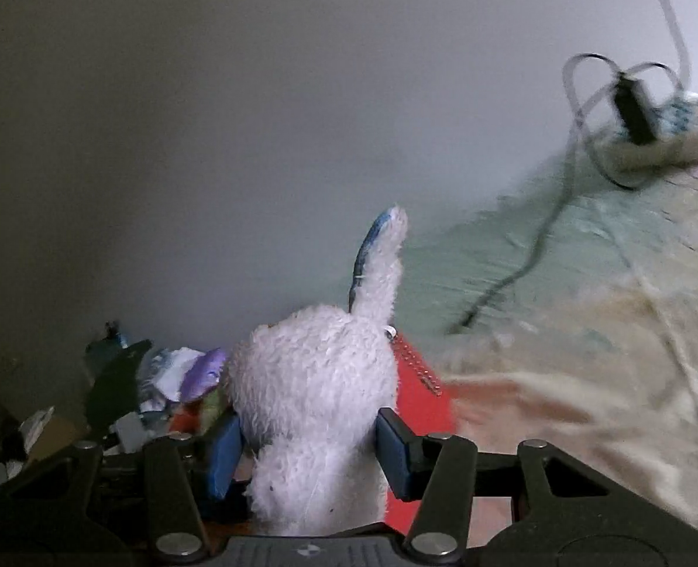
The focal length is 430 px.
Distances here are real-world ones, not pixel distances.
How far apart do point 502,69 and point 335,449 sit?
56.9 cm

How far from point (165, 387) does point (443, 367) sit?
0.594 m

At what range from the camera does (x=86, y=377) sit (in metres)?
1.271

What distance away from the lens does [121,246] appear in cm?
86.9

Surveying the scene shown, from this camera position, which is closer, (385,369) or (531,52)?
(385,369)

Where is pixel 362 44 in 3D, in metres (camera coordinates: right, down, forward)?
(0.025, -0.332, 0.542)

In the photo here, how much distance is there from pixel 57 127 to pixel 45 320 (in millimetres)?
722

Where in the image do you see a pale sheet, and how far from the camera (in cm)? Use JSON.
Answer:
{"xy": [602, 340], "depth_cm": 31.3}

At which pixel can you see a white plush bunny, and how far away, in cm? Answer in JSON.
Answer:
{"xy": [316, 375], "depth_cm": 11.9}

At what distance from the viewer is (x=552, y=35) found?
1.543 feet

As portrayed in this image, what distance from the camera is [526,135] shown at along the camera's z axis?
565 millimetres

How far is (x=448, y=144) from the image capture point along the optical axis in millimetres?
605

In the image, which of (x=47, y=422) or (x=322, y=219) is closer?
(x=322, y=219)

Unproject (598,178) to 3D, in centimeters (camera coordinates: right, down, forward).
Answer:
(31.1, -13.3, 46.7)

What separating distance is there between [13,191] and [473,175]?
105.4 centimetres

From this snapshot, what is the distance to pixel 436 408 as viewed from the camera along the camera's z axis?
360mm

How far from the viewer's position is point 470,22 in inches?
19.31

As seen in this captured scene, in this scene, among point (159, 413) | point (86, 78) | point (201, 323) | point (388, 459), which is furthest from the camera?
point (201, 323)

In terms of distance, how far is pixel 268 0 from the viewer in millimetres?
520

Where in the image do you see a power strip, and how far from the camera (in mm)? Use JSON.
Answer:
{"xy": [666, 134], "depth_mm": 367}
